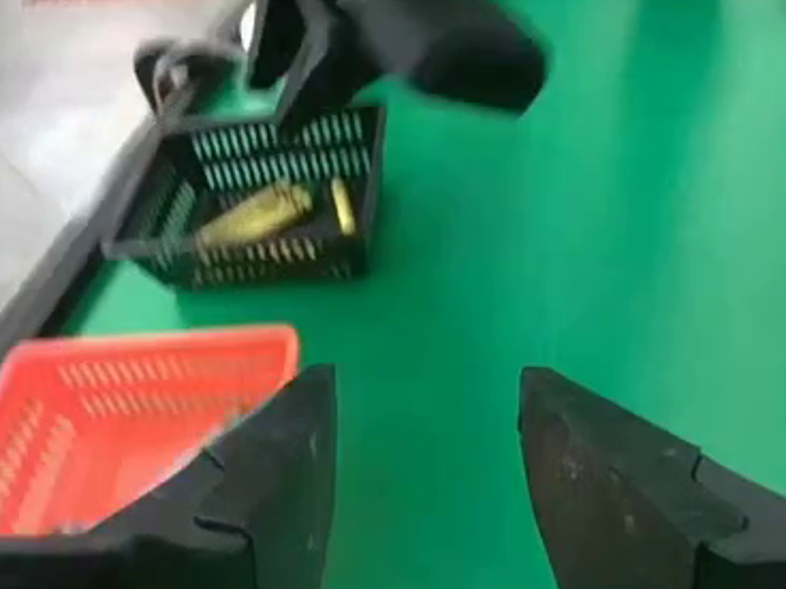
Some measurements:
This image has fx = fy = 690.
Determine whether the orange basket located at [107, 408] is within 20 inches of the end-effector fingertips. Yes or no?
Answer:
Yes
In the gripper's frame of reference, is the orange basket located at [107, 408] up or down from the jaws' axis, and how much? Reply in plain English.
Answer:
Move 5.3 inches down.
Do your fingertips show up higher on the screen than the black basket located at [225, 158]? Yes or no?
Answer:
No.
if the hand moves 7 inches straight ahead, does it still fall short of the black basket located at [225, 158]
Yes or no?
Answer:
Yes
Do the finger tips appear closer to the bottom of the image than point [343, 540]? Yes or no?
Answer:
No.
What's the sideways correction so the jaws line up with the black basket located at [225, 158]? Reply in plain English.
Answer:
I'd say 4.1 inches left.
